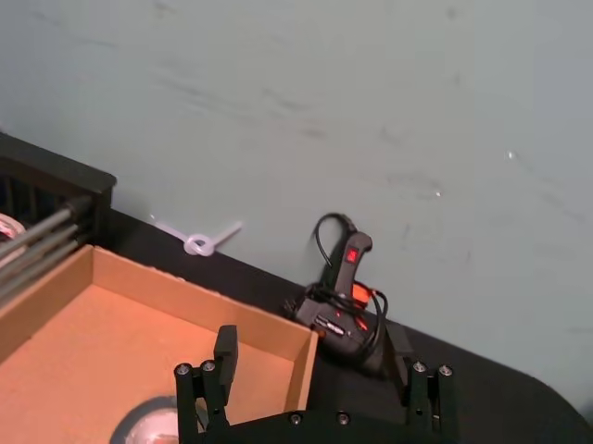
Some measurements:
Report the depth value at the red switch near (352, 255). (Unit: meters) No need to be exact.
roughly 0.32 meters

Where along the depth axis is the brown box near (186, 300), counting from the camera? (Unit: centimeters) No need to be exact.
roughly 30 centimeters

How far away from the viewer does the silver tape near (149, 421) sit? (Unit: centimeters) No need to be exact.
roughly 22 centimeters

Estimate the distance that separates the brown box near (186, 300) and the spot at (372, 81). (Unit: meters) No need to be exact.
roughly 0.23 meters

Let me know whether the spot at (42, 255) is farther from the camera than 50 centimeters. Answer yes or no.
no

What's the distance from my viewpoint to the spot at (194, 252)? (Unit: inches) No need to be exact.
roughly 15 inches

